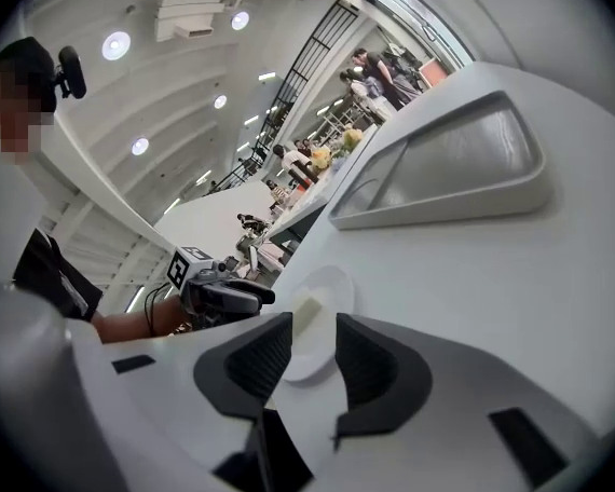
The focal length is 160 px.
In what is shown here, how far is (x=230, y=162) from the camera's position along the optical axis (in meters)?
5.675

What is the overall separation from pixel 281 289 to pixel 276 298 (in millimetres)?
22

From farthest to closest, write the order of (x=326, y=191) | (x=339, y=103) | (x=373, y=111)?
(x=339, y=103), (x=373, y=111), (x=326, y=191)

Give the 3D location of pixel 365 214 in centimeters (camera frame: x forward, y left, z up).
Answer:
(20.4, -7.6, 4.1)

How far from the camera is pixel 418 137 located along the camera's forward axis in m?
0.236

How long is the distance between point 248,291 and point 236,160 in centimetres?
696.3

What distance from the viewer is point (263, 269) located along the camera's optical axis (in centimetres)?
239.1

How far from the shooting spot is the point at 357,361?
78 mm

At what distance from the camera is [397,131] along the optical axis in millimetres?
433

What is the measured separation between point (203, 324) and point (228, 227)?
13.733ft

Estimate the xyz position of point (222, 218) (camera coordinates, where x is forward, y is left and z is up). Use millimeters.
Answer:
(4029, 2260, 707)

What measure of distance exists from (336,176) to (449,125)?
452 mm

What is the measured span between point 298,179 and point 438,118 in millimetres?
876

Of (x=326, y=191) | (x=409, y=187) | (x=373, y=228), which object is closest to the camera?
(x=409, y=187)

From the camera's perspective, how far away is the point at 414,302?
0.365 ft

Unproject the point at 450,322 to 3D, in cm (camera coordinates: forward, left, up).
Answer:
(8.0, -9.2, -5.1)

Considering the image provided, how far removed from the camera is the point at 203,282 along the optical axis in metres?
0.253

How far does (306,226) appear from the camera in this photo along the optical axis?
72.5 cm

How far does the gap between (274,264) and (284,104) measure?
5066 mm

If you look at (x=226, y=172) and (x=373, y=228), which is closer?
(x=373, y=228)

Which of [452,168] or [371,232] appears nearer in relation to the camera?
[452,168]

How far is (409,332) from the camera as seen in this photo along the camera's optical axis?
2.72 inches

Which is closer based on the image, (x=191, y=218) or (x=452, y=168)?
(x=452, y=168)
